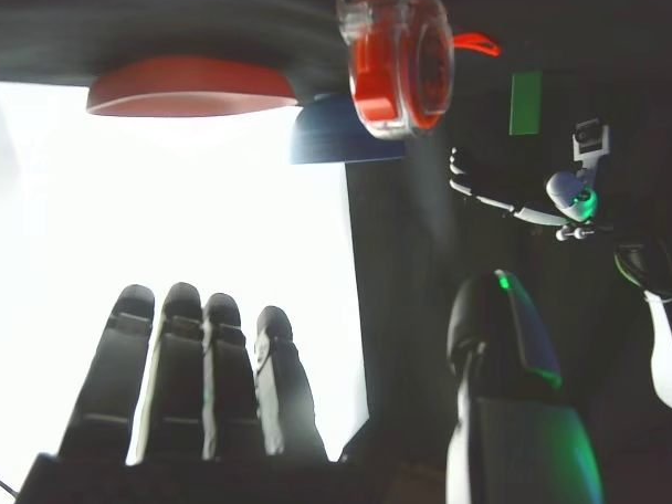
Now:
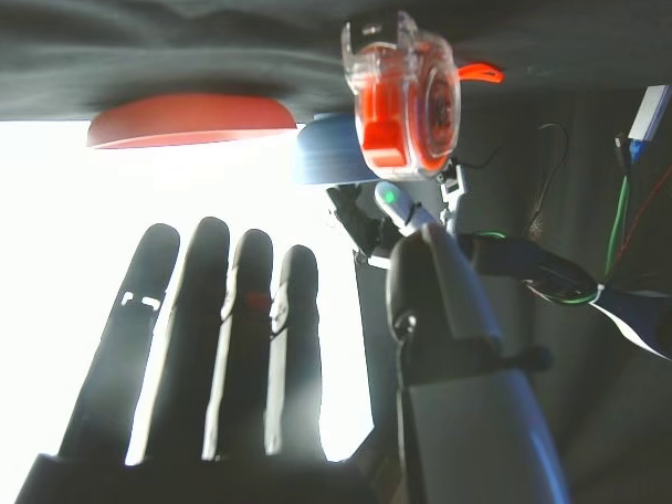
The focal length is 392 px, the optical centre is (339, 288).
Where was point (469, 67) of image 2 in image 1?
[465, 36]
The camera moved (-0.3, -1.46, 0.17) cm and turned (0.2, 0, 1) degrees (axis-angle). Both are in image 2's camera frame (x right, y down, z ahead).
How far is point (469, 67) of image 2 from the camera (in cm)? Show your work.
Match in image 1: (465, 36)
Lens distortion: too large to triangulate
Estimated depth: about 14.5 cm
